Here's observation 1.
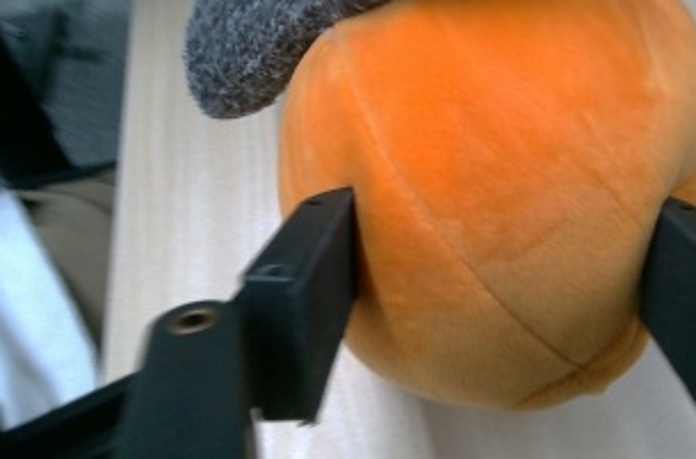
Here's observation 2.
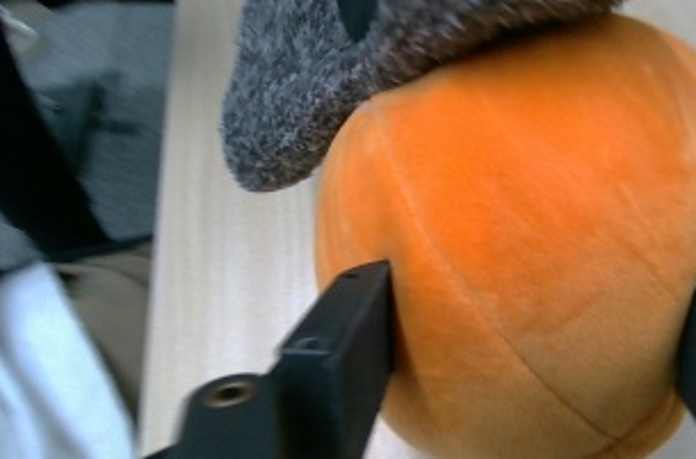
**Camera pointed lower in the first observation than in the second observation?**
Yes

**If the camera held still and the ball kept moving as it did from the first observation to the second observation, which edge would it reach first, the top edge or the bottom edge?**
The bottom edge

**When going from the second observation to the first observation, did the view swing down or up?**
Down

